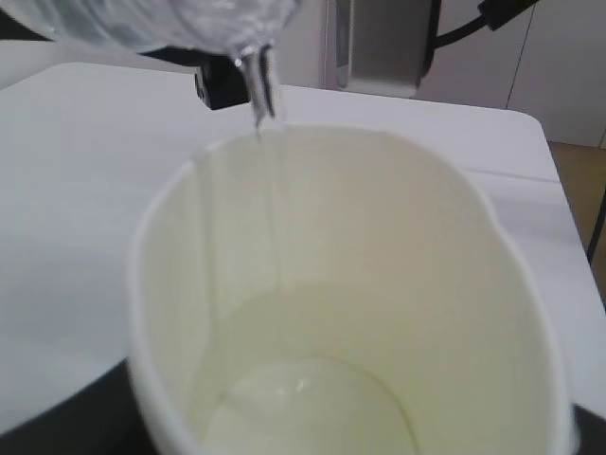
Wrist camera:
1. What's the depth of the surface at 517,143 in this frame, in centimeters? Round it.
42 centimeters from the camera.
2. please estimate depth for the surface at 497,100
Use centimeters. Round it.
Its depth is about 185 centimeters.
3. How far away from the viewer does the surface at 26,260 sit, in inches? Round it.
It's 11 inches away.
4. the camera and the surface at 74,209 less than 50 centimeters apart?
yes
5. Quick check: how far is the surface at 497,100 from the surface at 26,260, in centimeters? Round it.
Around 188 centimeters.
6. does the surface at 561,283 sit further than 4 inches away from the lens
yes
